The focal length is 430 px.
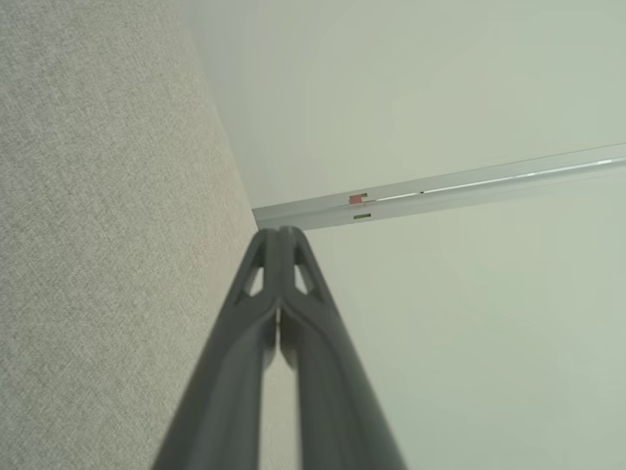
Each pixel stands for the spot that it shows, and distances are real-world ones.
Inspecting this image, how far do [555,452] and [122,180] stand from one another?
1.256 metres

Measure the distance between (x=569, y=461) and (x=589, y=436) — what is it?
101 millimetres

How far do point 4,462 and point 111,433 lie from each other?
60mm

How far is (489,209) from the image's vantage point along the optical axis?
32.44 inches

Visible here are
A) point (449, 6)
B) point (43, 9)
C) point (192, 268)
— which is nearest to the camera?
point (43, 9)

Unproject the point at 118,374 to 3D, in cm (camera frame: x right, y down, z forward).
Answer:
(-10.6, 7.7, 22.5)

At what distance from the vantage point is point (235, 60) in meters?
0.709

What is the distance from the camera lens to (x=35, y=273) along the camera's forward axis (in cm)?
17.9

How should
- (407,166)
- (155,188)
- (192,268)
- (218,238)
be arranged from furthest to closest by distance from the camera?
(407,166)
(218,238)
(192,268)
(155,188)

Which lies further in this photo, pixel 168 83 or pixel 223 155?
pixel 223 155

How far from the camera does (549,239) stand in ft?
2.763

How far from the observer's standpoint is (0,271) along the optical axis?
6.41 inches

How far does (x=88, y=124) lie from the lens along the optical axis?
221 millimetres

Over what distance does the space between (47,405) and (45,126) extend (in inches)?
5.16

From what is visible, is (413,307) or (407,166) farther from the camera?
(413,307)

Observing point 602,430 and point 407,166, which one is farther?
point 602,430

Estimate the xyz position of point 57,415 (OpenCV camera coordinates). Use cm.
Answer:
(-11.7, 8.4, 18.5)

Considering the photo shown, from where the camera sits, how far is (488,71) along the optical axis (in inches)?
27.32

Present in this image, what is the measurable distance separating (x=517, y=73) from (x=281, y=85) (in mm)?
377

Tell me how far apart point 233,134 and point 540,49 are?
1.692 feet

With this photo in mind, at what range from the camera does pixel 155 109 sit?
294 mm

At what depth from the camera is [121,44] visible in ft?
0.865

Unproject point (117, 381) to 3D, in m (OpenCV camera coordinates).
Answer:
(-0.106, 0.080, 0.223)
